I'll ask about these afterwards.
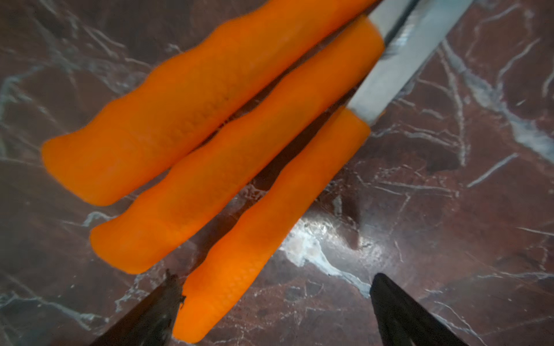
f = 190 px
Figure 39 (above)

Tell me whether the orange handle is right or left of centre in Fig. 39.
Left.
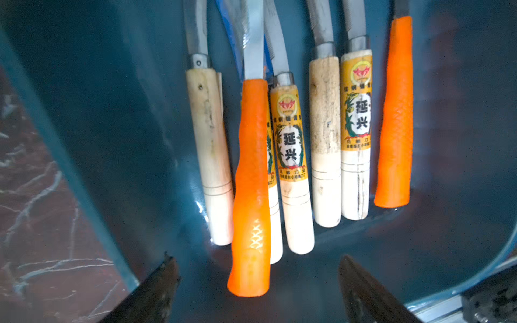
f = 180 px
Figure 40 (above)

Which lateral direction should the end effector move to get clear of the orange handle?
Left.
